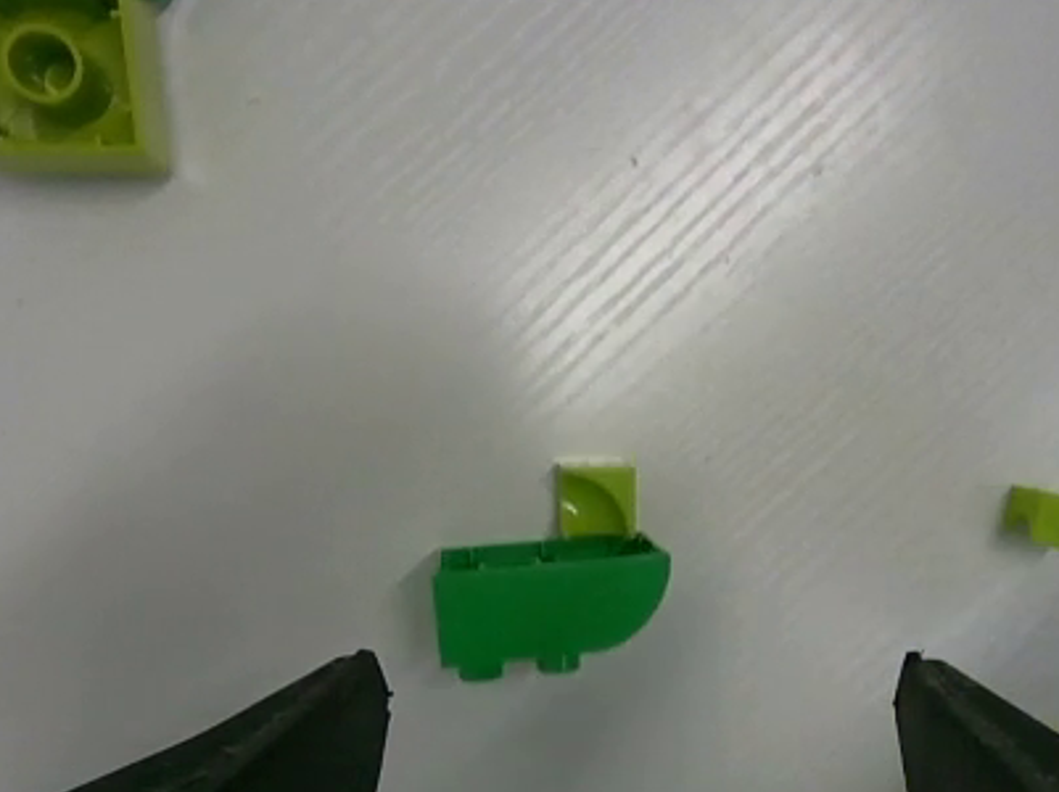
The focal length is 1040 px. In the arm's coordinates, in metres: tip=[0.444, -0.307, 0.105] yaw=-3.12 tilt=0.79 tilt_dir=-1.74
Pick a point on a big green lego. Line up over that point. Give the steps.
Big green lego: at (48, 48)
Where the gripper would land: (594, 617)
Error right in the picture ≈ -0.098 m
Error up in the picture ≈ 0.108 m
Picture right, in the arm's axes = (cos(yaw), sin(yaw)) = (cos(-3.12), sin(-3.12)) = (-1.000, -0.022)
Picture up, in the arm's axes = (-sin(yaw), cos(yaw)) = (0.022, -1.000)
Move = error right · picture right + error up · picture up = -0.098 · (-1.000, -0.022) + 0.108 · (0.022, -1.000) = (0.100, -0.106) m
Goal = tip + move = (0.444, -0.307) + (0.100, -0.106) = (0.544, -0.413) m
Length of the move = √(0.100² + (-0.106)²) = 0.146 m
Lined up already (within 0.02 m)? 0.146 ≥ 0.02, so no
